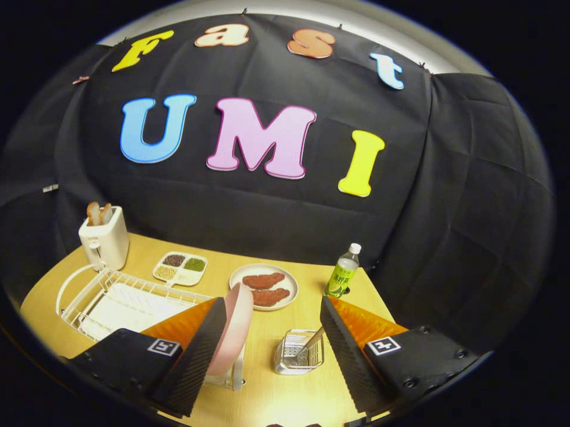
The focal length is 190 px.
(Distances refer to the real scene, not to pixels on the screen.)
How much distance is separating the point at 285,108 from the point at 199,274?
66.4cm

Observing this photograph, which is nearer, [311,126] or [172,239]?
[311,126]

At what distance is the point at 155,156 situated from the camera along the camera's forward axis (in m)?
0.552

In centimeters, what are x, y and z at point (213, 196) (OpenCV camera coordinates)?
(-24.9, -7.0, 64.6)

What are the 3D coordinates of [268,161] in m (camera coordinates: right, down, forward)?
(-0.053, -0.202, 0.627)

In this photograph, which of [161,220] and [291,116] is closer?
[291,116]

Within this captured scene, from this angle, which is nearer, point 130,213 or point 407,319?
point 130,213

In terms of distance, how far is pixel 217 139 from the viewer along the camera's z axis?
22.57 inches

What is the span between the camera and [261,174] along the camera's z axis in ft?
2.101

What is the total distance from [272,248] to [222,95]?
0.676 metres

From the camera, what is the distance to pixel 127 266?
44.4 centimetres

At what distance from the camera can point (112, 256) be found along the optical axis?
0.380 meters

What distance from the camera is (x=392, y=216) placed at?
812 millimetres

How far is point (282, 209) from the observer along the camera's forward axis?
27.43 inches

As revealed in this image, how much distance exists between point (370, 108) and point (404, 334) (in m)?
0.821

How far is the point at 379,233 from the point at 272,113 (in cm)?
73.4

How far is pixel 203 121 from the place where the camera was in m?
0.542
